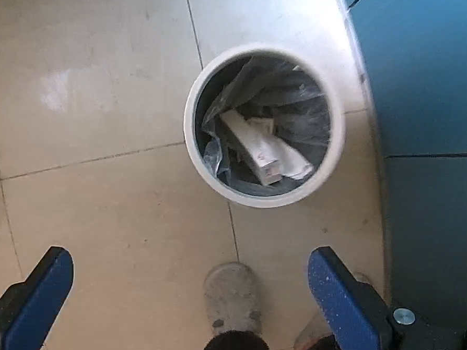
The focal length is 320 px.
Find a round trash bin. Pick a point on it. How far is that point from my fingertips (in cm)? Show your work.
Where the fingertips would meet: at (185, 242), depth ≈ 13.1 cm
Round trash bin: at (228, 65), depth ≈ 49.5 cm
Forward = object depth - fingertip depth = 49.5 - 13.1 = 36.4 cm
Right of the fingertips ≈ 6.7 cm
Down from the fingertips ≈ -18.7 cm
Straight-line distance = √(forward² + right² + down²) = √(36.4² + 6.7² + (-18.7)²) = 41.5 cm
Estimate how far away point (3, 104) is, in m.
0.777
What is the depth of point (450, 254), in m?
0.384
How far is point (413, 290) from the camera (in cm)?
49.8
